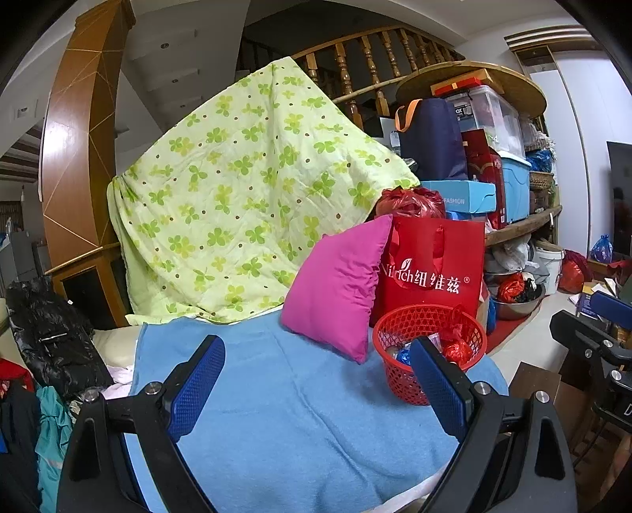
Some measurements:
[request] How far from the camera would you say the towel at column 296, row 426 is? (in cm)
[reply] The towel at column 296, row 426 sits about 40.8 centimeters away.
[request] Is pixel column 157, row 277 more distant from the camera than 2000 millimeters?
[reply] nope
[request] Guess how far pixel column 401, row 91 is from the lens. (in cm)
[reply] Estimated at 105.4 centimeters.
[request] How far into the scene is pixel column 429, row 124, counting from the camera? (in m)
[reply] Pixel column 429, row 124 sits about 0.702 meters away.
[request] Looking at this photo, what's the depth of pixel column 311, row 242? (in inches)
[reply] Approximately 40.9 inches.
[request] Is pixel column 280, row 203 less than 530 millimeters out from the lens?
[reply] nope
